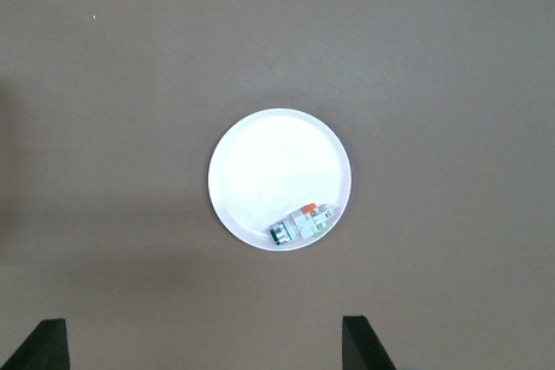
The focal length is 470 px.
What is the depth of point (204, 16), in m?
0.610
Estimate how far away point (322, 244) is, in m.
0.624
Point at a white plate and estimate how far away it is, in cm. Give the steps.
Pixel: (279, 160)
Endpoints: (208, 179), (350, 179)
Apparent span = 350 - 208 = 142 px
Real span ≈ 18.5 cm
Distance from the camera = focal length × real span / apparent span = 470 × 18.5 / 142 = 61.2 cm
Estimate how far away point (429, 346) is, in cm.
63.0
